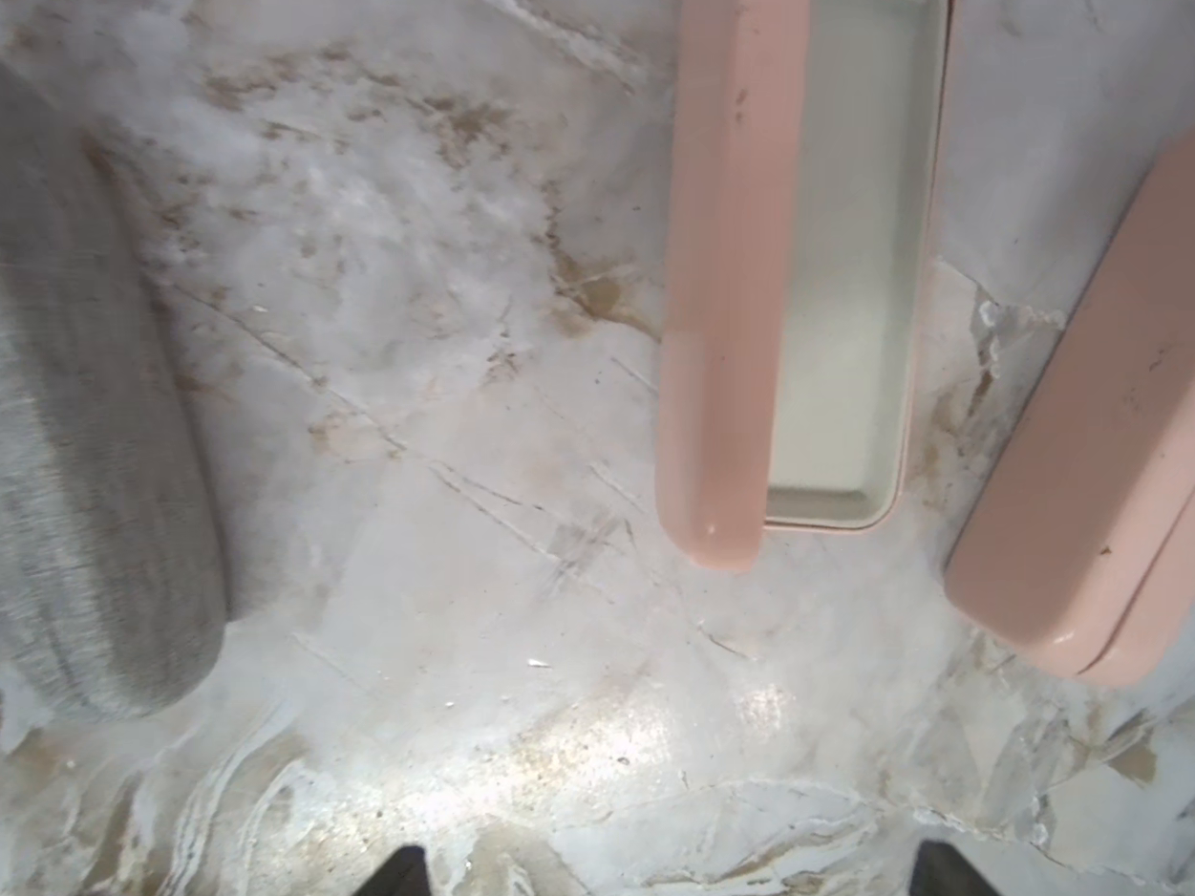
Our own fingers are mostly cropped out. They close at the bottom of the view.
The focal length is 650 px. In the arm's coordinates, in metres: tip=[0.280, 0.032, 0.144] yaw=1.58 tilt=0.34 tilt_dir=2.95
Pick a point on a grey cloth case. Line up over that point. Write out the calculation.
Grey cloth case: pixel (17, 383)
Where the gripper would land: (653, 618)
Error right in the picture ≈ -0.144 m
Error up in the picture ≈ 0.069 m
Picture right, in the arm's axes = (cos(yaw), sin(yaw)) = (cos(1.58), sin(1.58)) = (-0.009, 1.000)
Picture up, in the arm's axes = (-sin(yaw), cos(yaw)) = (-1.000, -0.009)
Move = error right × picture right + error up × picture up = -0.144 × (-0.009, 1.000) + 0.069 × (-1.000, -0.009) = (-0.068, -0.145) m
Goal = tip + move = (0.280, 0.032) + (-0.068, -0.145) = (0.212, -0.113) m
Distance to move = √((-0.068)² + (-0.145)²) = 0.160 m
Lined up before the move (within 0.02 m)? 0.160 ≥ 0.02, so no
